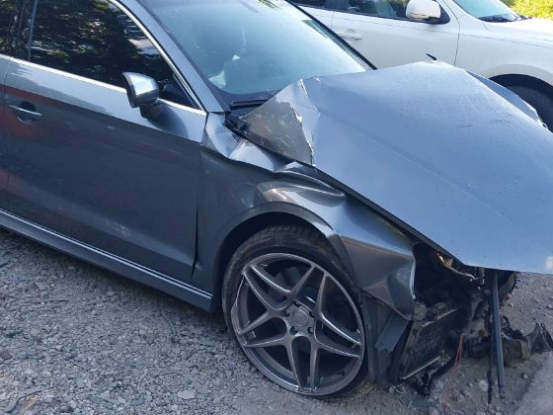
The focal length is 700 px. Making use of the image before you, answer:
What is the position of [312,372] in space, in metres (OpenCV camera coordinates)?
(0.16, 0.72, 3.11)

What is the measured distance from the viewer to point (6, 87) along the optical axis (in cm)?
378

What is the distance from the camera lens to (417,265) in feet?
9.78

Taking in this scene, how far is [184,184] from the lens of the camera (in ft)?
10.7

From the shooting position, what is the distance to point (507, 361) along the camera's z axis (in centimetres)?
338

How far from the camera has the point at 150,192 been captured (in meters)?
3.38

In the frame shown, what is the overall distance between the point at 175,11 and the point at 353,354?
1.95 metres

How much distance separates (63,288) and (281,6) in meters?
2.17

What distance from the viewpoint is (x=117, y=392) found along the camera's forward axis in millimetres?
3111

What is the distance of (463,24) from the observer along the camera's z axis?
6.49 meters

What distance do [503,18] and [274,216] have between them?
473 centimetres

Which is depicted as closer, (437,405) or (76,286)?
(437,405)

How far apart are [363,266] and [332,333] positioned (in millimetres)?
463

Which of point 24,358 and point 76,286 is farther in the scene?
point 76,286

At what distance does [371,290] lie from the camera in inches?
109

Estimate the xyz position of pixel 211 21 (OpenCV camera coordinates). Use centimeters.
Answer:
(-35, -100, 370)

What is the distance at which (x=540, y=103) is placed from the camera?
6.26 meters

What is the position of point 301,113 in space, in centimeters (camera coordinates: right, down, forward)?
(11, -41, 301)

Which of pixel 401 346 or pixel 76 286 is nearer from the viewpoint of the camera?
pixel 401 346

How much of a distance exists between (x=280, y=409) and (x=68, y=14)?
2.34 metres

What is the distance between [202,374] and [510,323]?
1.69 meters
